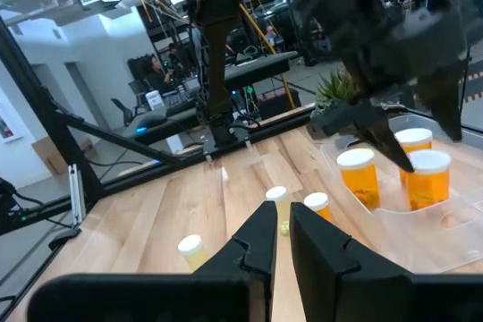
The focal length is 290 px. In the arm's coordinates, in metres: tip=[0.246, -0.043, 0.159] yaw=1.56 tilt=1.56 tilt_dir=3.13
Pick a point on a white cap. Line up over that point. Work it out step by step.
White cap: pixel (356, 157)
Where the gripper would land: below the picture
Error right in the picture ≈ 0.086 m
Error up in the picture ≈ 0.243 m
Picture right, in the arm's axes = (cos(yaw), sin(yaw)) = (cos(1.56), sin(1.56)) = (0.011, 1.000)
Picture up, in the arm's axes = (-sin(yaw), cos(yaw)) = (-1.000, 0.011)
Move = error right × picture right + error up × picture up = 0.086 × (0.011, 1.000) + 0.243 × (-1.000, 0.011) = (-0.242, 0.089) m
New position = tip + move = (0.246, -0.043) + (-0.242, 0.089) = (0.004, 0.046) m
Distance to move = √((-0.242)² + 0.089²) = 0.258 m
Lined up before moving (within 0.02 m)? 0.258 ≥ 0.02, so no
